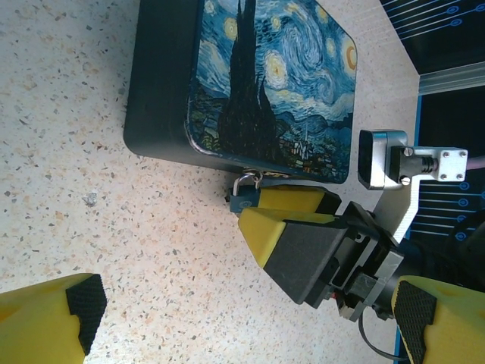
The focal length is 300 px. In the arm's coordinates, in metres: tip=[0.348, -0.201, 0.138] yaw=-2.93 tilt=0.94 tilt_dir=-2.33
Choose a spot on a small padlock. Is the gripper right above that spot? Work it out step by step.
Small padlock: pixel (243, 196)
Where the gripper would land: (93, 237)
Error right in the image ≈ 0.110 m
Error up in the image ≈ 0.021 m
Image right, in the arm's axes = (cos(yaw), sin(yaw)) = (cos(-2.93), sin(-2.93)) = (-0.978, -0.210)
Image up, in the arm's axes = (-sin(yaw), cos(yaw)) = (0.210, -0.978)
Move = error right * image right + error up * image up = 0.110 * (-0.978, -0.210) + 0.021 * (0.210, -0.978) = (-0.103, -0.044) m
New position = tip + move = (0.348, -0.201) + (-0.103, -0.044) = (0.245, -0.245) m
Distance to move = sqrt((-0.103)^2 + (-0.044)^2) = 0.112 m
Lined up (within 0.02 m)? 0.112 >= 0.02, so no
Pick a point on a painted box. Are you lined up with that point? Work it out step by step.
Painted box: pixel (243, 83)
Where the gripper would land: (93, 237)
Error right in the image ≈ 0.051 m
Error up in the image ≈ 0.088 m
Image right, in the arm's axes = (cos(yaw), sin(yaw)) = (cos(-2.93), sin(-2.93)) = (-0.978, -0.210)
Image up, in the arm's axes = (-sin(yaw), cos(yaw)) = (0.210, -0.978)
Move = error right * image right + error up * image up = 0.051 * (-0.978, -0.210) + 0.088 * (0.210, -0.978) = (-0.031, -0.097) m
New position = tip + move = (0.348, -0.201) + (-0.031, -0.097) = (0.317, -0.298) m
Distance to move = sqrt((-0.031)^2 + (-0.097)^2) = 0.102 m
Lined up (within 0.02 m)? 0.102 >= 0.02, so no
